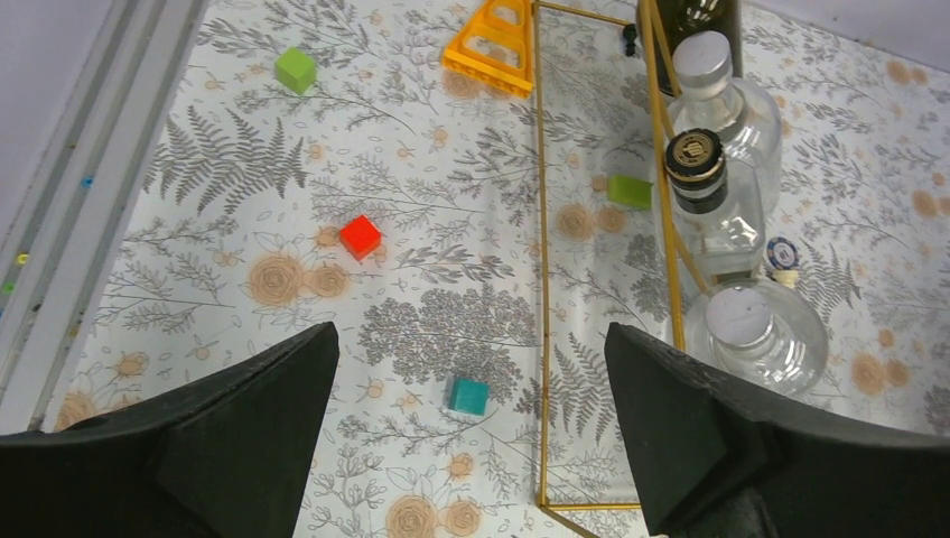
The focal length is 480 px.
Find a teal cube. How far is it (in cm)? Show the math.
Pixel: (469, 391)
Endpoints: (452, 392), (487, 400)
Span in the image = sqrt((487 - 452)^2 + (400 - 392)^2) = 36 px
Real span ≈ 2.9 cm
Distance from the camera = focal length * real span / span in the image = 480 * 2.9 / 36 = 38.7 cm
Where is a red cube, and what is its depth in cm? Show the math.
Pixel: (361, 238)
Endpoints: (348, 223), (372, 251)
Span in the image = sqrt((372 - 348)^2 + (251 - 223)^2) = 37 px
Real span ≈ 3.0 cm
Distance from the camera = focal length * real span / span in the image = 480 * 3.0 / 37 = 38.9 cm
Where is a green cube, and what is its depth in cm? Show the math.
Pixel: (295, 64)
Endpoints: (283, 83), (309, 57)
Span in the image = sqrt((309 - 283)^2 + (83 - 57)^2) = 37 px
Real span ≈ 3.4 cm
Distance from the camera = focal length * real span / span in the image = 480 * 3.4 / 37 = 44.1 cm
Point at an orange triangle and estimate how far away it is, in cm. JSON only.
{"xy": [512, 79], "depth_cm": 48.7}
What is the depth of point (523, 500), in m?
0.397
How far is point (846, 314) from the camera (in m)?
0.534
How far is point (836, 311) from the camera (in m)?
0.532
